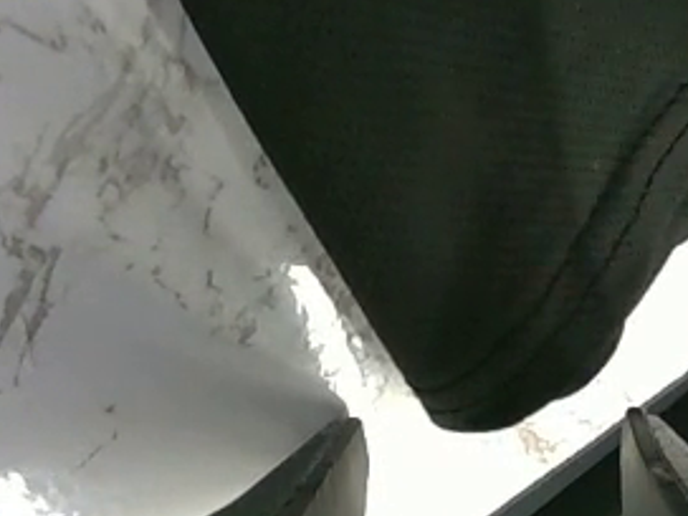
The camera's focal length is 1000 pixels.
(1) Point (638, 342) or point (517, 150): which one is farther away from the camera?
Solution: point (638, 342)
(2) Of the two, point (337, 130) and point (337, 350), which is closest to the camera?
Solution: point (337, 130)
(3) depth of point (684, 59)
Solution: 13.5 centimetres
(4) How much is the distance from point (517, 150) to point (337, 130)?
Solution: 2.6 centimetres
